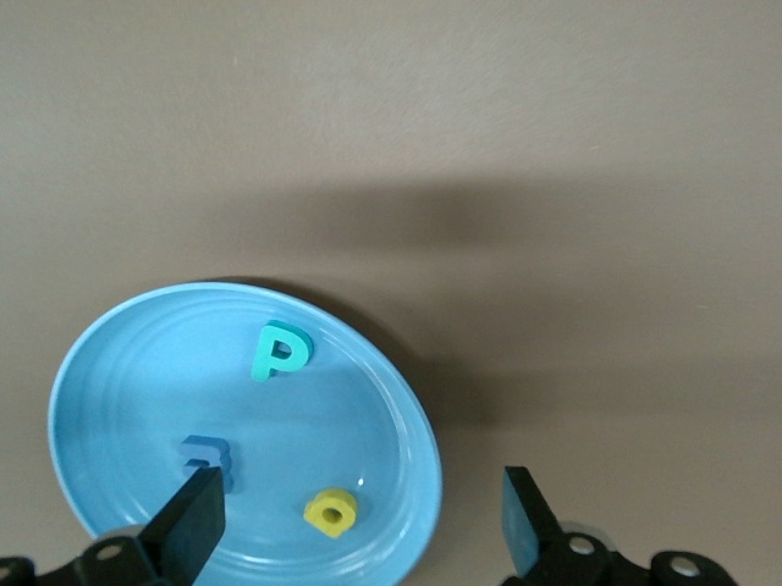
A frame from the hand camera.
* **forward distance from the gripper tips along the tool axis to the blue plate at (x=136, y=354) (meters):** 0.07
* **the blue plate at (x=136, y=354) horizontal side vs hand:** left
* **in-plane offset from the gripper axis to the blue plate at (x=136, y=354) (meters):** left 0.12 / up 0.03
